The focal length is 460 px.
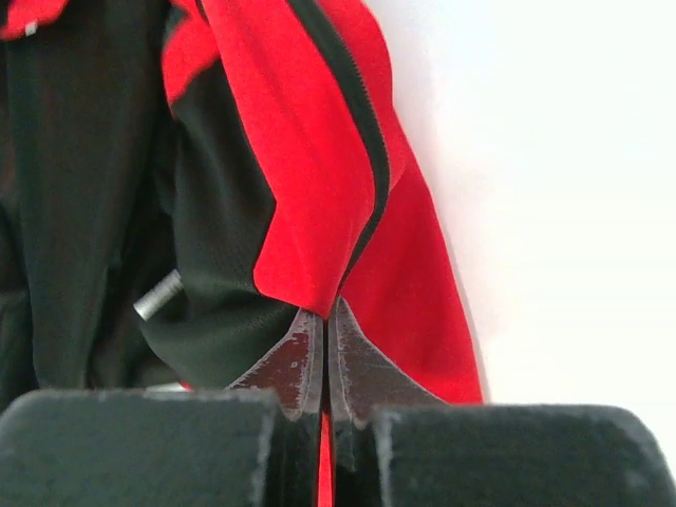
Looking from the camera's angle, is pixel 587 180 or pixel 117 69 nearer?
pixel 587 180

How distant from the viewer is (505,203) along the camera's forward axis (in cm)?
30.7

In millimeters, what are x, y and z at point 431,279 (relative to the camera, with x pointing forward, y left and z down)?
(289, -59, 16)

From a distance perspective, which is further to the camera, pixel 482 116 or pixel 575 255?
pixel 482 116

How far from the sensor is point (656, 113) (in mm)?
285

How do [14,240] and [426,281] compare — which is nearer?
[426,281]

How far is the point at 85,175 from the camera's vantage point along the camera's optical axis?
1.270 ft

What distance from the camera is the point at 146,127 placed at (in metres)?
0.376

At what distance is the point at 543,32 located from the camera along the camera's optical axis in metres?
0.314

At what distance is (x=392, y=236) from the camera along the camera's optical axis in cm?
28.2

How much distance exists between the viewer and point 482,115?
32.0 cm

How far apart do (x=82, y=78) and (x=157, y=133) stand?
9.4 cm

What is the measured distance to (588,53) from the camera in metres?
0.303

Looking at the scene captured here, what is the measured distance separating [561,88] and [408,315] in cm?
18.5

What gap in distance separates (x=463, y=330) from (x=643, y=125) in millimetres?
172

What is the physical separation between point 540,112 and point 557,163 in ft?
0.122

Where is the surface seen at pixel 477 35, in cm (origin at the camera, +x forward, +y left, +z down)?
(32.9, -10.1, -15.8)

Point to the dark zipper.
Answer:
(360, 116)
